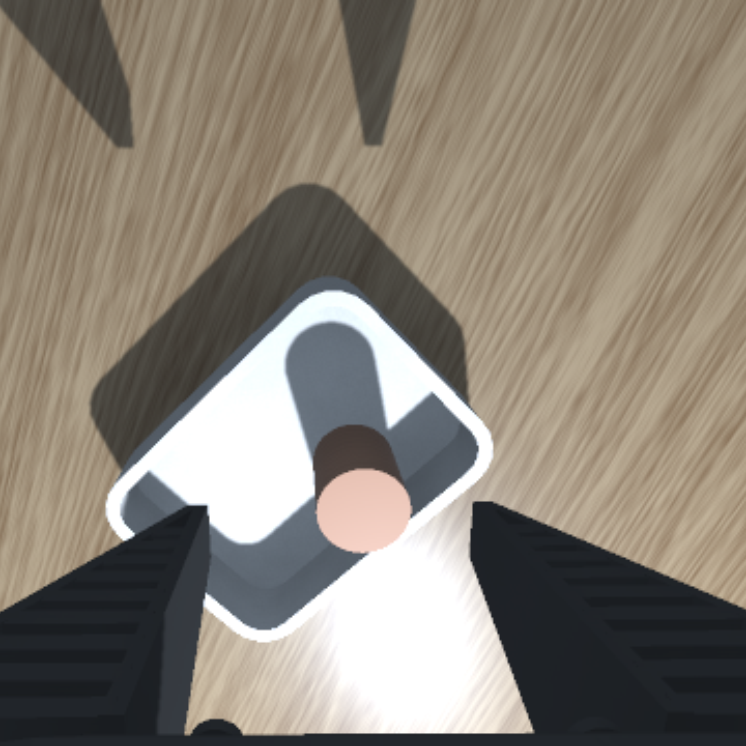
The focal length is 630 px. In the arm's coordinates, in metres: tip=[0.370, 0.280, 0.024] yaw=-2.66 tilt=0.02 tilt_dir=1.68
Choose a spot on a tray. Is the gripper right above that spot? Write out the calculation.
Tray: at (280, 442)
Where the gripper would land: (323, 409)
Error right in the image ~ -0.014 m
Error up in the image ~ -0.011 m
Image right, in the arm's axes = (cos(yaw), sin(yaw)) = (cos(-2.66), sin(-2.66)) = (-0.886, -0.463)
Image up, in the arm's axes = (-sin(yaw), cos(yaw)) = (0.463, -0.886)
Move = error right * image right + error up * image up = -0.014 * (-0.886, -0.463) + (-0.011) * (0.463, -0.886) = (0.007, 0.016) m
Target = tip + move = (0.370, 0.280) + (0.007, 0.016) = (0.377, 0.296) m
Length of the move = sqrt(0.007**2 + 0.016**2) = 0.017 m
Lined up (within 0.02 m)? 0.017 < 0.02, so yes
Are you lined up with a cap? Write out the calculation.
Cap: at (359, 490)
Where the gripper would land: (323, 409)
Error right in the image ~ 0.008 m
Error up in the image ~ -0.011 m
Image right, in the arm's axes = (cos(yaw), sin(yaw)) = (cos(-2.66), sin(-2.66)) = (-0.886, -0.463)
Image up, in the arm's axes = (-sin(yaw), cos(yaw)) = (0.463, -0.886)
Move = error right * image right + error up * image up = 0.008 * (-0.886, -0.463) + (-0.011) * (0.463, -0.886) = (-0.012, 0.006) m
Target = tip + move = (0.370, 0.280) + (-0.012, 0.006) = (0.358, 0.286) m
Length of the move = sqrt((-0.012)**2 + 0.006**2) = 0.013 m
Lined up (within 0.02 m)? 0.013 < 0.02, so yes
